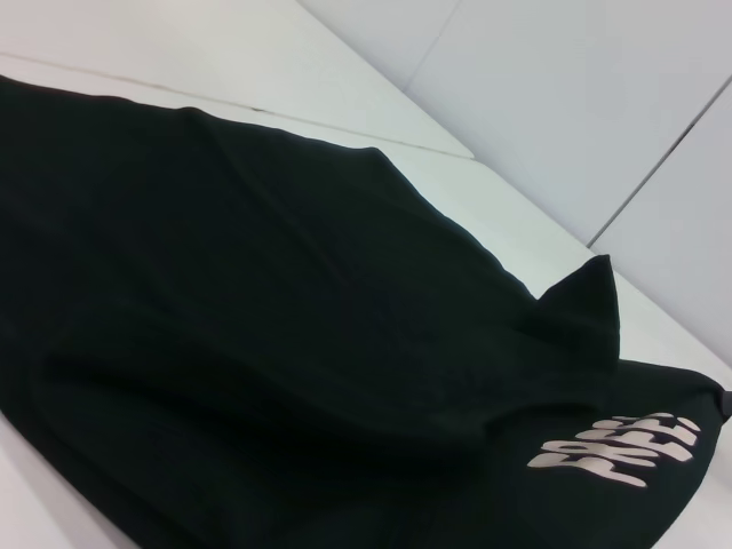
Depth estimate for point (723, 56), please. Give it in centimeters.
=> 83.5
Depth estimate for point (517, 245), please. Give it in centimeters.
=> 75.2
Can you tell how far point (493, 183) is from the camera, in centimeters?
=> 92.7
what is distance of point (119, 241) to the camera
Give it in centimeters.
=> 34.3
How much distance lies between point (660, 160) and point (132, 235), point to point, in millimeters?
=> 733
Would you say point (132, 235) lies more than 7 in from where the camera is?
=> Yes.
